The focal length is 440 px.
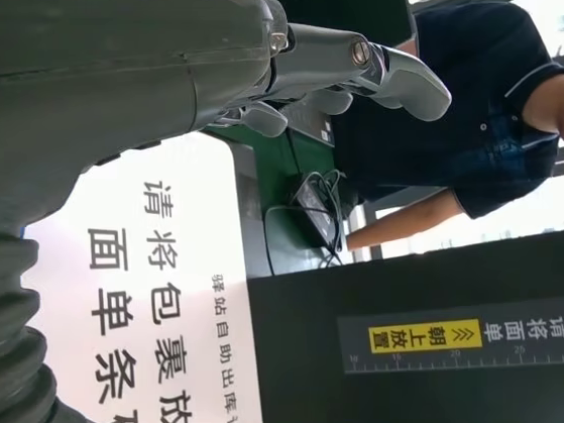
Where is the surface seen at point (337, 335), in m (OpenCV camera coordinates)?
(0.052, 0.114, 0.396)

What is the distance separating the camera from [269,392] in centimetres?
42.7

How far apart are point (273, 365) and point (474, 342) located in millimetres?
192

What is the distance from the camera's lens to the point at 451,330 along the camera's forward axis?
345 millimetres

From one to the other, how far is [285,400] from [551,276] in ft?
0.871

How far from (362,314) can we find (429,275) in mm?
71

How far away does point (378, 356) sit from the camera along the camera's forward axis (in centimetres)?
37.5

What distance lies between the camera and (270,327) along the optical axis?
17.03 inches

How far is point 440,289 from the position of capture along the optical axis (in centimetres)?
35.2

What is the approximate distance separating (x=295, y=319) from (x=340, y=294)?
0.054m

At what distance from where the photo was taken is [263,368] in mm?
433

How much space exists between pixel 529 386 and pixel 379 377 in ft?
0.398

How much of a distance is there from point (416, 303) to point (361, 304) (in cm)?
5.0

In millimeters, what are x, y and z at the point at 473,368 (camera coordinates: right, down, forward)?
(155, 128, 334)

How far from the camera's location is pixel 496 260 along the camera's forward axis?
0.331 m

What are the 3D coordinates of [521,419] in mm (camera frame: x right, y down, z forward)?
(185, 162, 314)

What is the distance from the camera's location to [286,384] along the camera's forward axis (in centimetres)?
41.9

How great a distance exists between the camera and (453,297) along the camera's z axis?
0.346 metres
